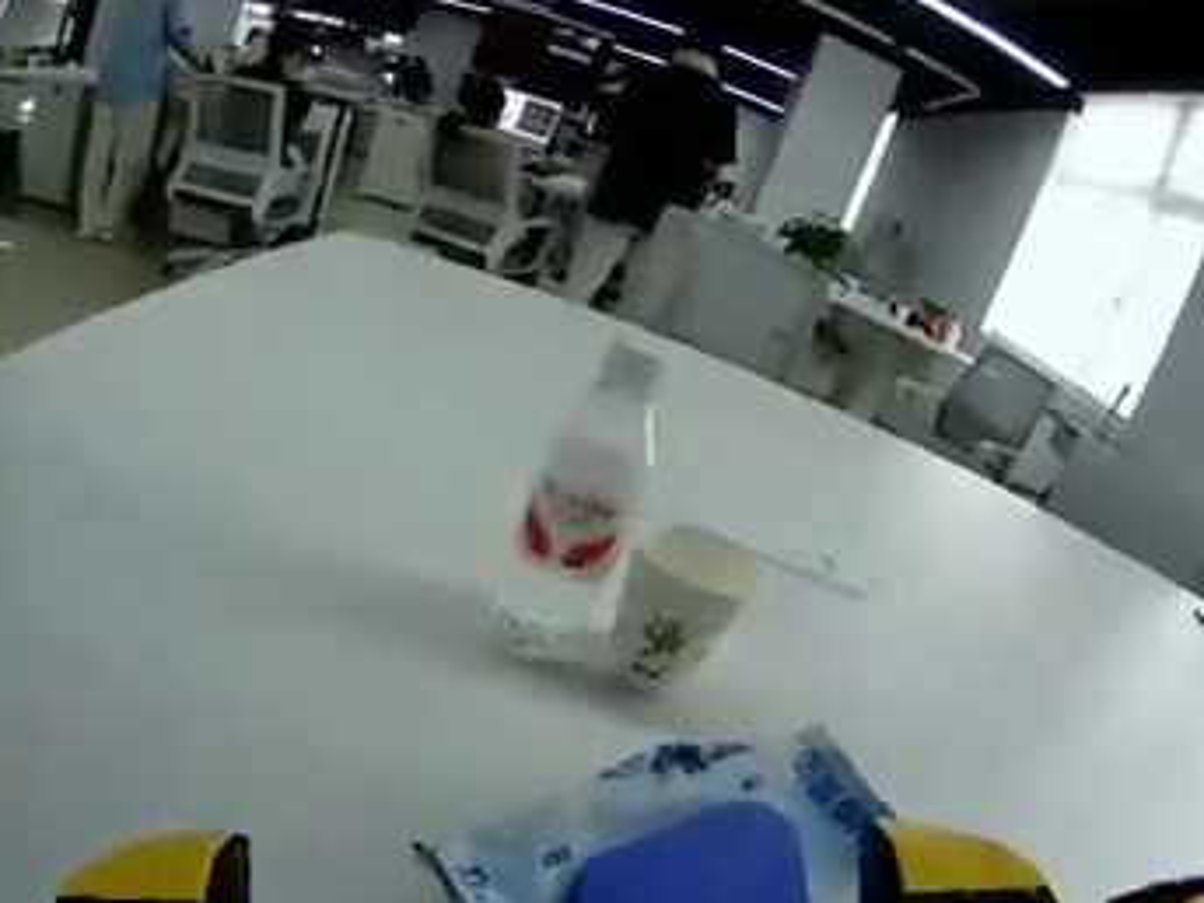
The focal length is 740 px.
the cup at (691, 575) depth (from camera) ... 39.5 centimeters
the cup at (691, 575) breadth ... 5.8 centimeters
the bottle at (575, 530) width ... 4.8 centimeters
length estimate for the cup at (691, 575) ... 9.5 centimeters
